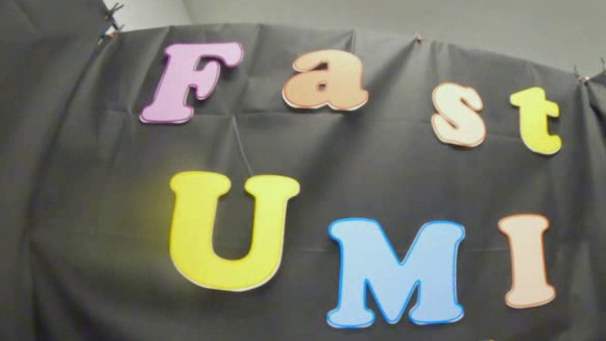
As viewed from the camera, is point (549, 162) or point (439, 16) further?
point (439, 16)

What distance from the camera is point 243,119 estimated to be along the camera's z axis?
0.95 m

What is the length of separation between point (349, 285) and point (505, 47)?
2425 mm

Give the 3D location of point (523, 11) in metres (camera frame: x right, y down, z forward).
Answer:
(1.415, -1.341, 1.723)

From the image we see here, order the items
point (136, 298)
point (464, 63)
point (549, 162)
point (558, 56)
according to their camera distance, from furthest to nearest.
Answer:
1. point (558, 56)
2. point (464, 63)
3. point (549, 162)
4. point (136, 298)

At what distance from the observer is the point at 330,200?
2.800ft

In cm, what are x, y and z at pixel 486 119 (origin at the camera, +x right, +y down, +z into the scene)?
(57.2, -19.9, 93.7)

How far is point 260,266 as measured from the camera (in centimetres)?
78.0

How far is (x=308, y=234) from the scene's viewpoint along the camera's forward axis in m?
0.82

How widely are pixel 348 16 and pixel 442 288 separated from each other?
2278mm

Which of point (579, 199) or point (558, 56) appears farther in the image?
point (558, 56)

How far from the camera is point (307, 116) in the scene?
3.105ft

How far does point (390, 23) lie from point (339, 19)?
1.279 ft

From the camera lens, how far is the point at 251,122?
0.94 metres

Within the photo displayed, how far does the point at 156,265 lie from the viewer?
2.522ft

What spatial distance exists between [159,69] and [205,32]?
0.751 feet

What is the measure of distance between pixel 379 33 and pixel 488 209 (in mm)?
771

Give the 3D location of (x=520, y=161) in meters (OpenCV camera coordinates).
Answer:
(0.673, -0.046, 0.882)

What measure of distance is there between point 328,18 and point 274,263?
2.24 meters

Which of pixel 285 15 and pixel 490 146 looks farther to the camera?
pixel 285 15

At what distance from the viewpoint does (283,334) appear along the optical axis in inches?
28.10

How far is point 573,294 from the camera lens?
2.290ft

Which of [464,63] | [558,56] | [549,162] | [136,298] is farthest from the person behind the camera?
[558,56]
